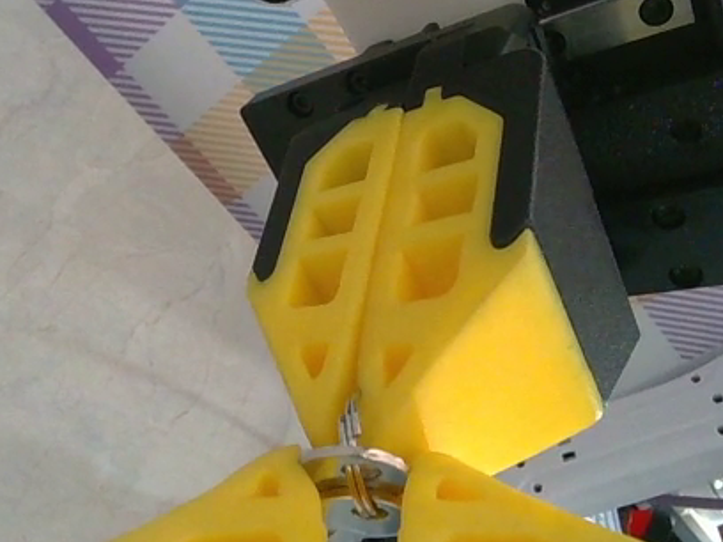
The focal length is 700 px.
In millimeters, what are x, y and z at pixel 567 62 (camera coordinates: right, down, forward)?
(40, -41, 134)

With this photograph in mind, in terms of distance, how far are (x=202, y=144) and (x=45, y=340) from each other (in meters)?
0.337

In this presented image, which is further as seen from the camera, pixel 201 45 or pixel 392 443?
pixel 201 45

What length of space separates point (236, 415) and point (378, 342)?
46.8 centimetres

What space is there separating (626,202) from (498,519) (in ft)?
0.287

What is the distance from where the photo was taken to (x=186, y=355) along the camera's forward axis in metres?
0.533

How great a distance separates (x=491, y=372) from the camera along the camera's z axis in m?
0.092

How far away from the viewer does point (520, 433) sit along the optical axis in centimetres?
9.9

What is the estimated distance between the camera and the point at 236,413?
542mm

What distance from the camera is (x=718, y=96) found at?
12.5 cm

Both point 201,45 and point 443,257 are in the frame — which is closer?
point 443,257

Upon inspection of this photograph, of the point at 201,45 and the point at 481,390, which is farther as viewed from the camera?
the point at 201,45

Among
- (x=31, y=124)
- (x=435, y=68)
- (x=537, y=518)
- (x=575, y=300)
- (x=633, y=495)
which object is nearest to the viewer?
(x=537, y=518)

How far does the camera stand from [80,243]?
19.83 inches

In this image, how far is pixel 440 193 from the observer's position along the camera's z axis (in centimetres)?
10.6

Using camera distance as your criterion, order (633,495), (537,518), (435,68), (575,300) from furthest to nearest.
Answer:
(633,495), (435,68), (575,300), (537,518)

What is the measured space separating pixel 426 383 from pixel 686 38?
86 millimetres

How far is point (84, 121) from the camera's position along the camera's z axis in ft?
1.889

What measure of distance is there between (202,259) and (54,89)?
18.8 centimetres

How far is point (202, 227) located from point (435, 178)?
0.551 metres

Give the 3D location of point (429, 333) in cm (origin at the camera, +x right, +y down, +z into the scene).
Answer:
(0.9, 0.8, 9.1)

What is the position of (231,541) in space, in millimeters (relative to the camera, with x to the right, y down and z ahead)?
(-13, 27, 72)

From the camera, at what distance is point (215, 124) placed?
2.330 ft
